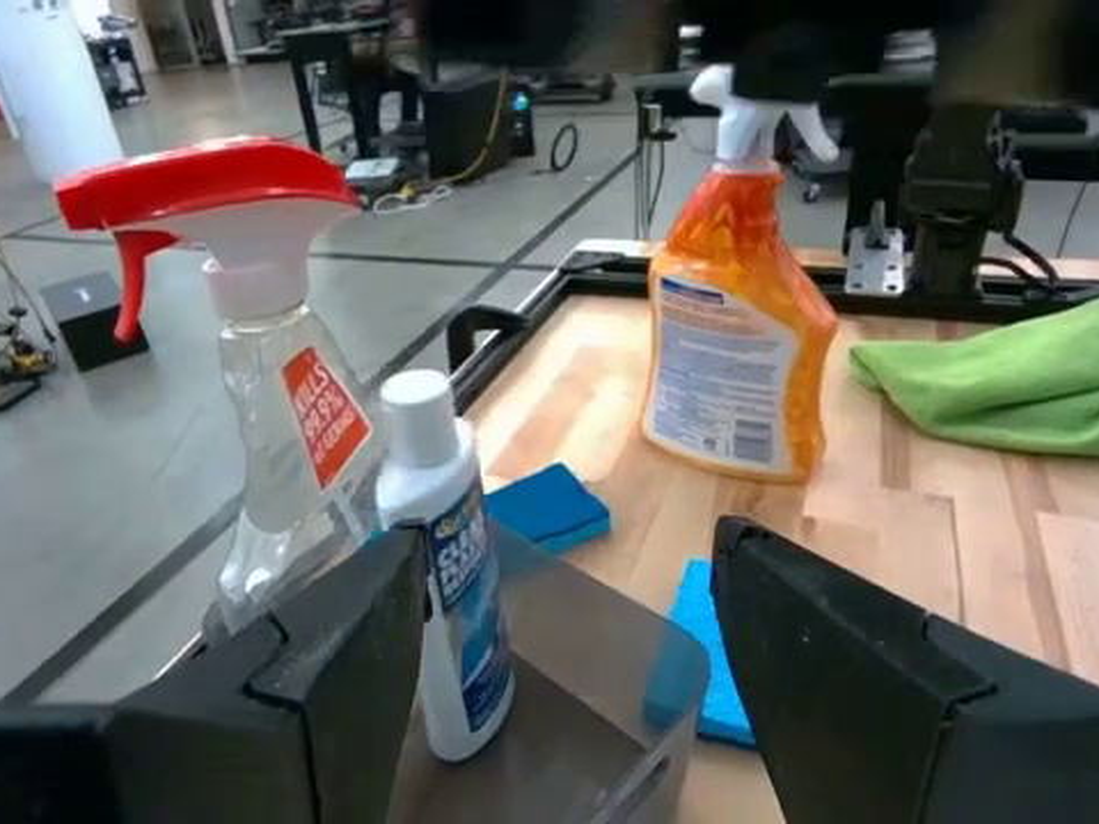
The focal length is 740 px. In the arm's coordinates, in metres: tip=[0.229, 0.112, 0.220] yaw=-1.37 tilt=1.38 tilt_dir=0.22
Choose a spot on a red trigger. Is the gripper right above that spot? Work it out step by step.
Red trigger: pixel (136, 271)
Going straight down, the gripper lands: below the image
Error right in the image ≈ -0.135 m
Error up in the image ≈ 0.154 m
Image right, in the arm's axes = (cos(yaw), sin(yaw)) = (cos(-1.37), sin(-1.37)) = (0.199, -0.980)
Image up, in the arm's axes = (-sin(yaw), cos(yaw)) = (0.980, 0.199)
Move = error right × image right + error up × image up = -0.135 × (0.199, -0.980) + 0.154 × (0.980, 0.199) = (0.124, 0.163) m
Target = tip + move = (0.229, 0.112) + (0.124, 0.163) = (0.353, 0.275) m
Length of the move = √(0.124² + 0.163²) = 0.205 m
Lined up (within 0.02 m)? 0.205 ≥ 0.02, so no
